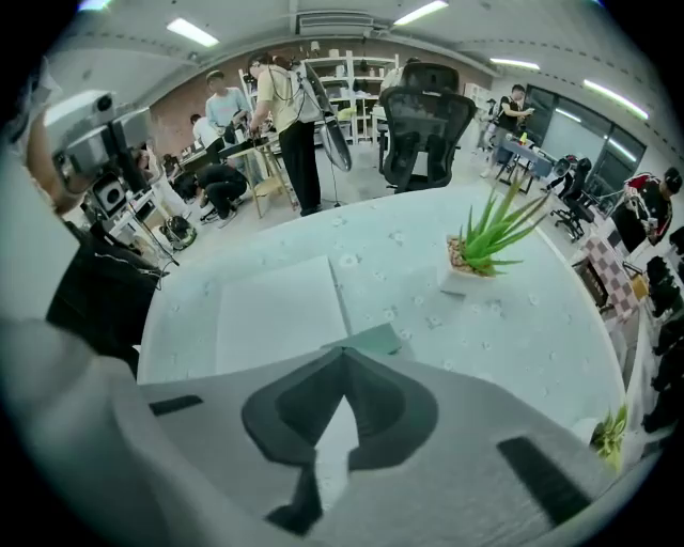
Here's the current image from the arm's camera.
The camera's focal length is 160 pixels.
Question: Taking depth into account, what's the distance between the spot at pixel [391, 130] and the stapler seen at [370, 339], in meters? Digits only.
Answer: 1.169

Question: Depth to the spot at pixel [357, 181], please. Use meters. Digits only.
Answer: 1.891

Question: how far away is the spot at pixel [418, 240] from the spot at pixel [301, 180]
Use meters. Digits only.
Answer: 1.224

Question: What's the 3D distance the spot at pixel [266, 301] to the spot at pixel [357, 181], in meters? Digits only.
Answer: 2.075

